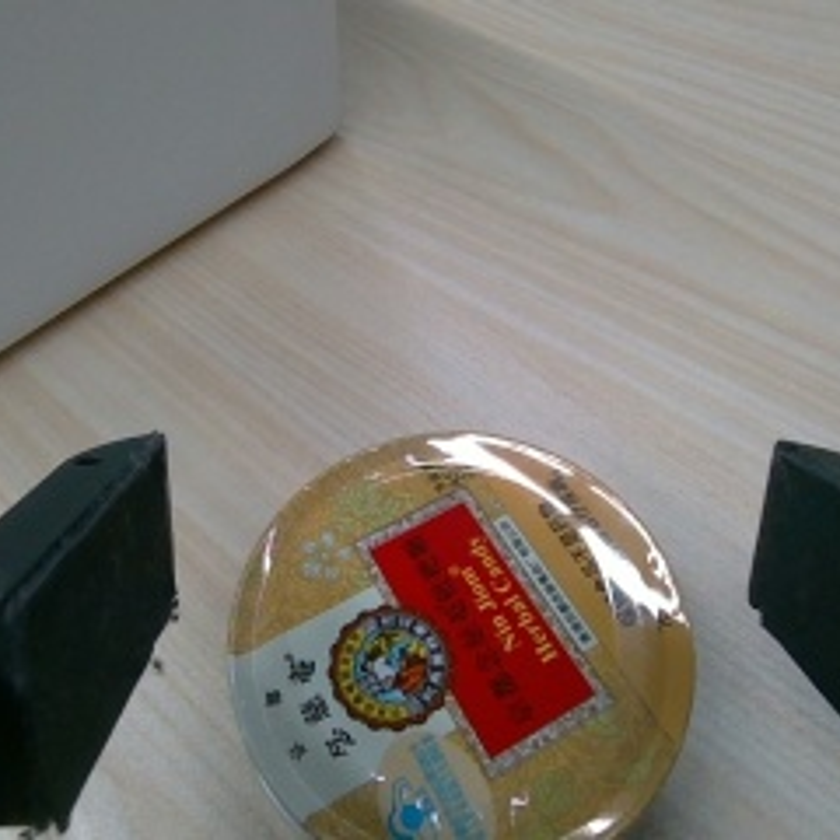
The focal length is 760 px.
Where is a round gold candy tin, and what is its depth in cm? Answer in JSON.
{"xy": [463, 635], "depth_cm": 11.3}
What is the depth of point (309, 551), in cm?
12.1
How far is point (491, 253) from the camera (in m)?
0.19
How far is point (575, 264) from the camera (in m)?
0.19
